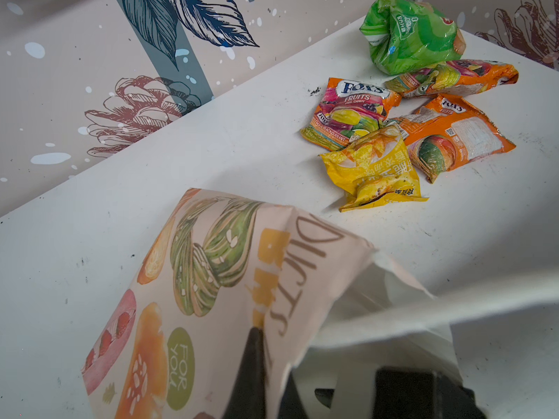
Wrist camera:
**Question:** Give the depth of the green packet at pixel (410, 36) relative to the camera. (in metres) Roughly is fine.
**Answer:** I'd say 0.42 metres.

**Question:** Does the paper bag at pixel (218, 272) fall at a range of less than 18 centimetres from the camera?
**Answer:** Yes

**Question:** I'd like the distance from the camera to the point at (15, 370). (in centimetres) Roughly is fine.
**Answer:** I'd say 32 centimetres.

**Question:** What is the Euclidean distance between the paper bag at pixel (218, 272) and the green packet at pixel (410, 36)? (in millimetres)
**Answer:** It's about 498 millimetres.

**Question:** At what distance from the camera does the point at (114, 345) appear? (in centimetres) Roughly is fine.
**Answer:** Approximately 18 centimetres.

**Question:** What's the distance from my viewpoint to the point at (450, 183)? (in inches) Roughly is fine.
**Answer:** Around 15 inches.

